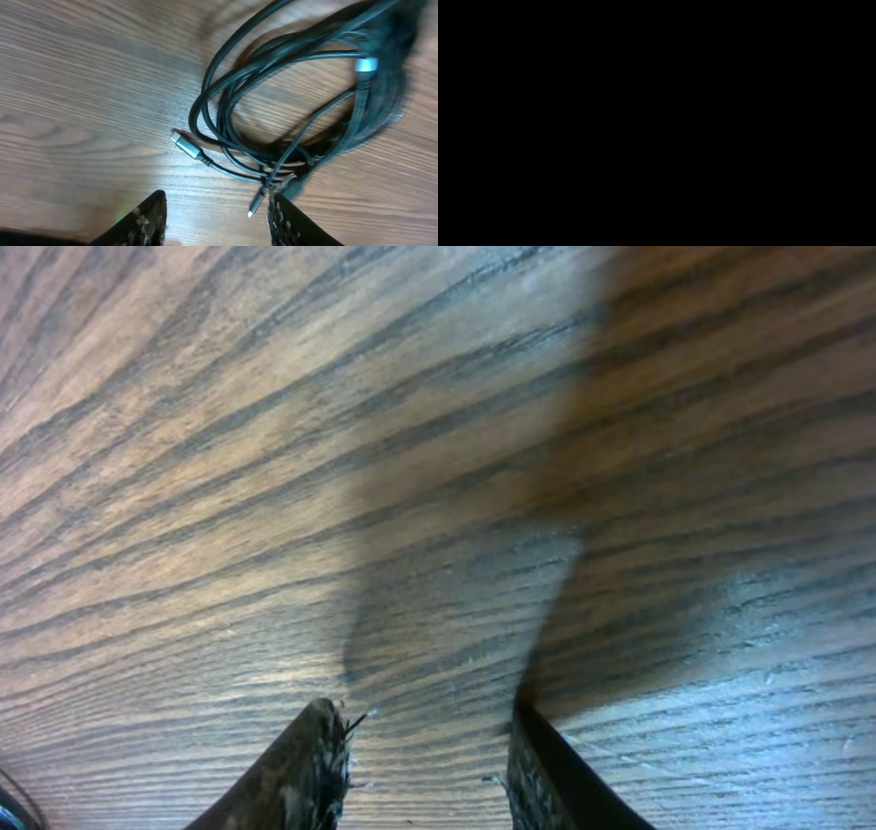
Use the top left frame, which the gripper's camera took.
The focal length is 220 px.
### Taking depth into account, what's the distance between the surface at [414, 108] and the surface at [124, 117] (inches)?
9.2

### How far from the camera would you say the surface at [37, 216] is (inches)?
10.9

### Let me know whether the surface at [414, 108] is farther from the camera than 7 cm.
yes

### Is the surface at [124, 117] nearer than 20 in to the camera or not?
yes

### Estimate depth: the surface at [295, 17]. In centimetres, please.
13.6

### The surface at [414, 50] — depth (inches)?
5.8

